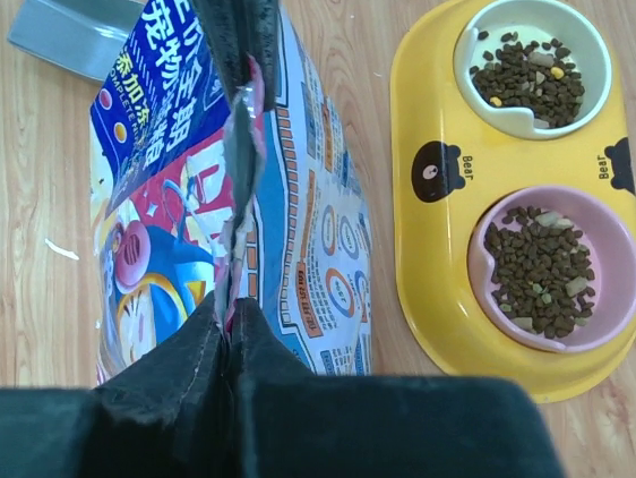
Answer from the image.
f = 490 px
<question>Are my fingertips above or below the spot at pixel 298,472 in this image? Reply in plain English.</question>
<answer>The fingertips appear above the spot at pixel 298,472 in the image.</answer>
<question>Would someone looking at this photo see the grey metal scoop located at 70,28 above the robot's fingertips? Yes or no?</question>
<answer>Yes.</answer>
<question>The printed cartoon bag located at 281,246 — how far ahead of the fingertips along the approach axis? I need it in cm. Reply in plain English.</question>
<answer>Counting only the direction the gripper points, the printed cartoon bag located at 281,246 is ahead of the jaw tips by 3.2 centimeters.</answer>
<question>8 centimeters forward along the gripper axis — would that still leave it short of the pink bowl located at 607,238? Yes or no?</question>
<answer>Yes.</answer>
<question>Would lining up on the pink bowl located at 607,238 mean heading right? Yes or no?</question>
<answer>Yes.</answer>
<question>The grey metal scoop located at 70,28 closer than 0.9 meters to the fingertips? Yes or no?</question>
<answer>Yes.</answer>
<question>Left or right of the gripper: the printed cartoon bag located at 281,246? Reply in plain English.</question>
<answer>From the hand's current position, the printed cartoon bag located at 281,246 is to the right.</answer>
